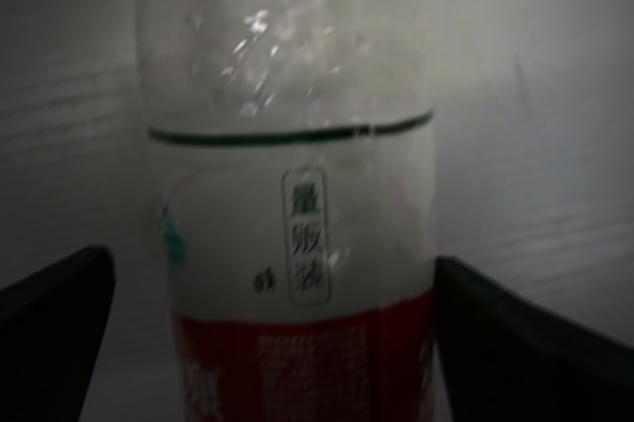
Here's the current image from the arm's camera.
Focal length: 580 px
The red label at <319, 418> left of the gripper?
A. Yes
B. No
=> B. No
